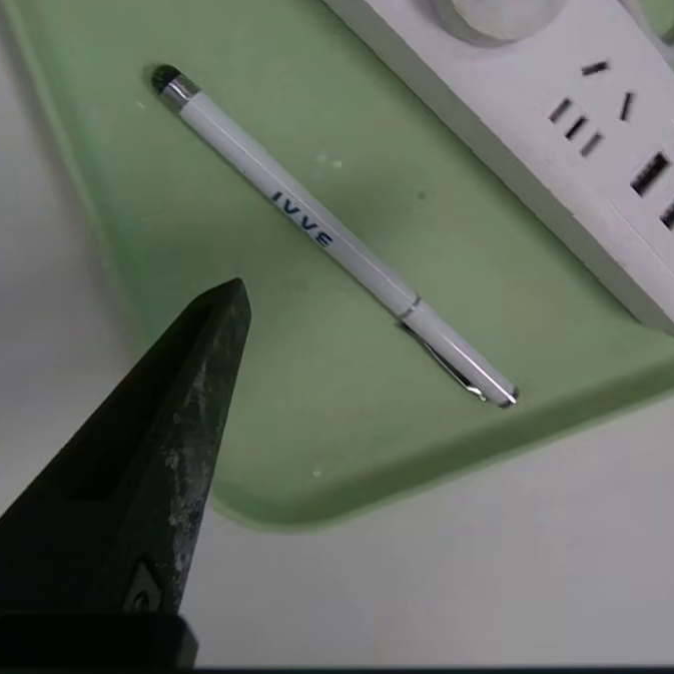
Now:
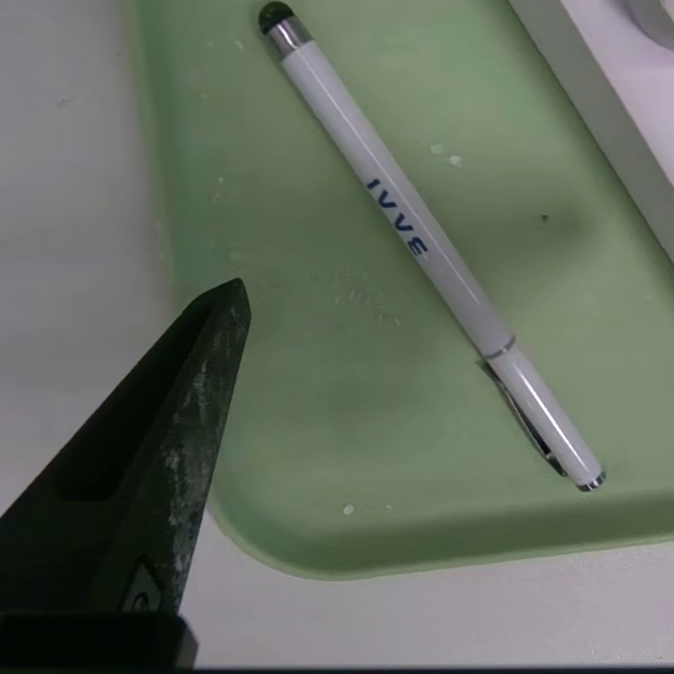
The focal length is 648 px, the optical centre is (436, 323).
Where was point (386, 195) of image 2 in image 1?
[289, 203]
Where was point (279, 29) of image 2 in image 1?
[172, 87]
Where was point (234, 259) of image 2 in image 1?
[174, 279]
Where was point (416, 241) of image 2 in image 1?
[322, 235]
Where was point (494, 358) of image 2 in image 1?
[406, 316]
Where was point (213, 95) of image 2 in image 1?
[126, 149]
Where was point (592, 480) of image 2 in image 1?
[509, 398]
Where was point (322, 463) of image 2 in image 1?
[286, 435]
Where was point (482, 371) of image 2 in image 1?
[400, 330]
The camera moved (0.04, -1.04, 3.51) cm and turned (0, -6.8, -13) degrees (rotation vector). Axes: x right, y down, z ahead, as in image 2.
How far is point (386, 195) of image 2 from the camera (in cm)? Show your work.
Match in image 1: (289, 203)
Lens distortion: small
Corrected for the turn = (289, 203) rotated by (0, 6.8, 13) degrees = (397, 184)
Disparity in x = 397 - 386 = 11 px
Pixels from centre = 397 - 436 = -39 px
Depth = (focal length * move right - pixels from centre * move ahead) / disparity = (648 * 0.04 - (-39) * 3.51) / 11 = (25.92 - (-136.89)) / 11 = 162.81 / 11 = 14.8 cm
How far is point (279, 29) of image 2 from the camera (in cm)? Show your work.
Match in image 1: (172, 87)
Lens distortion: small
Corrected for the turn = (172, 87) rotated by (0, 6.8, 13) degrees = (314, 52)
Disparity in x = 314 - 279 = 35 px
Pixels from centre = 314 - 436 = -122 px
Depth = (focal length * move right - pixels from centre * move ahead) / disparity = (648 * 0.04 - (-122) * 3.51) / 35 = (25.92 - (-428.22)) / 35 = 454.14 / 35 = 13.0 cm
